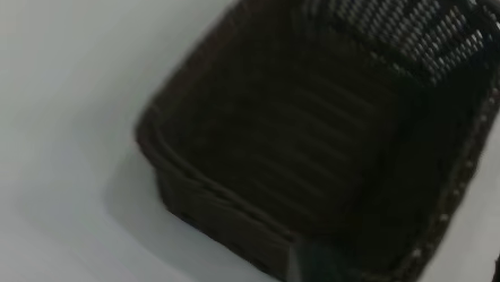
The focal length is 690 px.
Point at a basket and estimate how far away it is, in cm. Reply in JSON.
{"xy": [329, 114], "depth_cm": 57.8}
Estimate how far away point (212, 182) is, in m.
0.419
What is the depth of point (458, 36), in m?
0.548
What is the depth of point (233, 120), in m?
0.563
